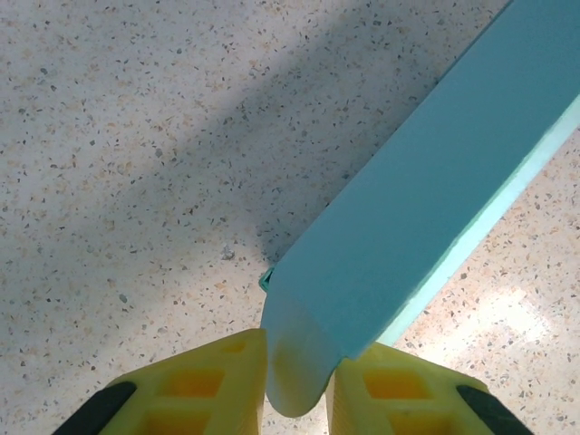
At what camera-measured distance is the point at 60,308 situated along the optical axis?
0.197 meters

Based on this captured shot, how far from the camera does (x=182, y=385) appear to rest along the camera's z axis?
0.231ft

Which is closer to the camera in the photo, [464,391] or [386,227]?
[464,391]

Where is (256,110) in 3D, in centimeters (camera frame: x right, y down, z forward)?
(-2.0, -6.3, 20.9)

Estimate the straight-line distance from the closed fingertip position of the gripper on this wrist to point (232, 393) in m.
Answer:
0.035

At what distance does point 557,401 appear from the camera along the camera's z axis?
0.661 ft

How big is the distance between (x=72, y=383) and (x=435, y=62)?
0.926ft

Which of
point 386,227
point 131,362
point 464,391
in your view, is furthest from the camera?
point 131,362

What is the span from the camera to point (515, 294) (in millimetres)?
206

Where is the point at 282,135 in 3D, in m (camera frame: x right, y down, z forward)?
(-0.005, -0.048, 0.208)

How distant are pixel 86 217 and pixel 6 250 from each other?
48 millimetres

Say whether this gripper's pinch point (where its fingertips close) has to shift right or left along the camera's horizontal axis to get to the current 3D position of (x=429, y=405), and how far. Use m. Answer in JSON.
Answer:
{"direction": "right", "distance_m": 0.021}

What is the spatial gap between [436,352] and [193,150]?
182mm

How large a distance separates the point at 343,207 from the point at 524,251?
170mm

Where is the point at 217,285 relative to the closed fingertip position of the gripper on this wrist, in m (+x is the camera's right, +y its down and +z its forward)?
(-0.042, 0.005, 0.107)

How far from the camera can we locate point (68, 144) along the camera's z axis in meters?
0.204

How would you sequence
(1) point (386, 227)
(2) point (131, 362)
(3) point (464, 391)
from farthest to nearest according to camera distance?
(2) point (131, 362) > (1) point (386, 227) > (3) point (464, 391)

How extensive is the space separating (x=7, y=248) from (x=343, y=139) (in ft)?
0.664

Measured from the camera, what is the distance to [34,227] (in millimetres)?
199

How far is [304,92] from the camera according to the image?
211 mm

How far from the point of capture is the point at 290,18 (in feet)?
0.702

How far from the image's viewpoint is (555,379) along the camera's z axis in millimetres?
202

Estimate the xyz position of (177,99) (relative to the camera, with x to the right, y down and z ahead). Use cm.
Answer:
(-6.7, -7.0, 20.8)

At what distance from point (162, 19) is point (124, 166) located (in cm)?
9.2

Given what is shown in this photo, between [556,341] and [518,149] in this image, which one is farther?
[556,341]

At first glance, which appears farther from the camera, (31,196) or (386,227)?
(31,196)

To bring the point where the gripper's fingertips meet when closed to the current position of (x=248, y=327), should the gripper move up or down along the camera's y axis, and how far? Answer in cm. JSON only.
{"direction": "down", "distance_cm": 2.8}
